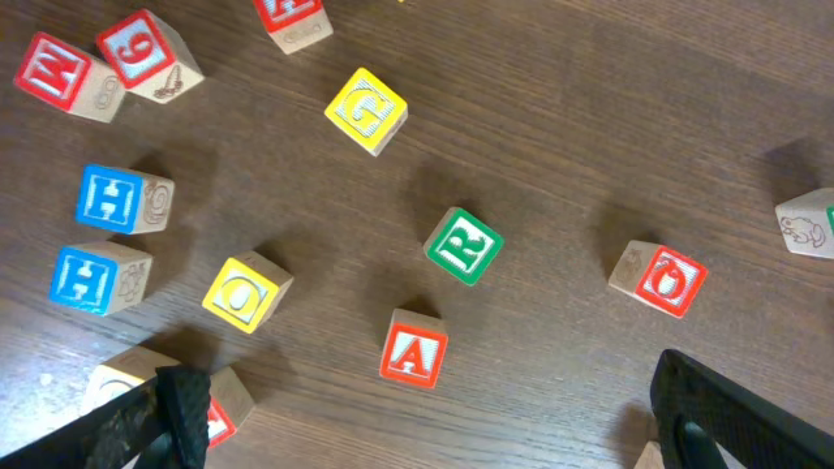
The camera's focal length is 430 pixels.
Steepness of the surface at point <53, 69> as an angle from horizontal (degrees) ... 3
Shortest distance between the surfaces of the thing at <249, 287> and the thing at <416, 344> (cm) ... 5.7
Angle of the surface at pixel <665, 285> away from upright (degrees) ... 89
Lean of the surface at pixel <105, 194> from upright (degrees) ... 89
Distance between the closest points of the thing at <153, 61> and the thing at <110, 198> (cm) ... 3.9
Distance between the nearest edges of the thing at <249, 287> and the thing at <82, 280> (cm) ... 4.6
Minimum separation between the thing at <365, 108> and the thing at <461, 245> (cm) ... 4.5
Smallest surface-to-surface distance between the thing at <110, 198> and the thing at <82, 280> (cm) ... 1.4
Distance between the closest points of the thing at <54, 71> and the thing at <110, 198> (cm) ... 2.7
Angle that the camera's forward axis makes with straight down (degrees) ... 4
